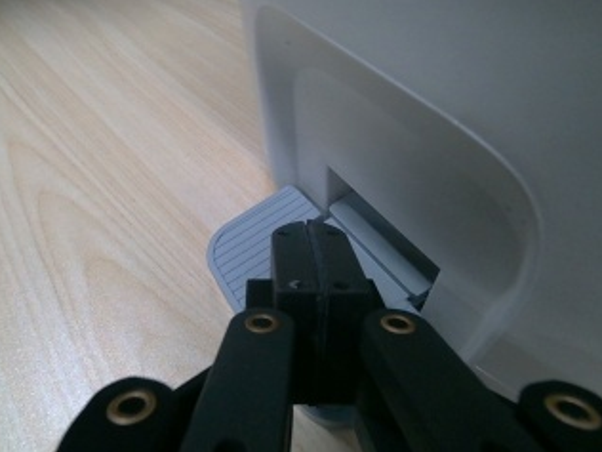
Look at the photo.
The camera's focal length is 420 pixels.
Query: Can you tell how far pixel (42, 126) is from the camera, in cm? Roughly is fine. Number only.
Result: 18
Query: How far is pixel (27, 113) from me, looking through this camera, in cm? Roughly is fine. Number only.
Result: 18
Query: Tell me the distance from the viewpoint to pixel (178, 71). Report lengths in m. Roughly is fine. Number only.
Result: 0.20
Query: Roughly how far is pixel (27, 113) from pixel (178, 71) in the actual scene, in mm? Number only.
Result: 74
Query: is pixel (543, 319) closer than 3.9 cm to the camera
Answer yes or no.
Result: No
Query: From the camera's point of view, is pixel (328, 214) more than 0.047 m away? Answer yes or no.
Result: Yes
